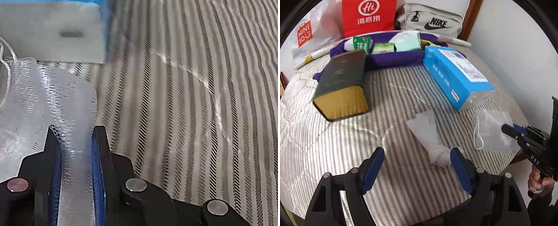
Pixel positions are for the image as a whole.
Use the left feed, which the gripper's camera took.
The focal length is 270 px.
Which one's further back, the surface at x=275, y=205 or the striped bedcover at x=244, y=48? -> The striped bedcover at x=244, y=48.
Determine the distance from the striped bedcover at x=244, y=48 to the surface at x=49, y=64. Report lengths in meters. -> 0.160 m.
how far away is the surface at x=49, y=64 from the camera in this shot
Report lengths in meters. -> 0.180 m.
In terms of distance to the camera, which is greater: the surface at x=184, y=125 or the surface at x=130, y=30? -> The surface at x=130, y=30.
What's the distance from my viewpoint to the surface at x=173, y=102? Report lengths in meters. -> 0.177 m.
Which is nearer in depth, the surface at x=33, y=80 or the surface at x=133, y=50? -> The surface at x=33, y=80.
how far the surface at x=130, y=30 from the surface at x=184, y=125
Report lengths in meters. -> 0.091 m.
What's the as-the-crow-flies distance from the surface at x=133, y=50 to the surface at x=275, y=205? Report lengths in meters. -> 0.152 m.
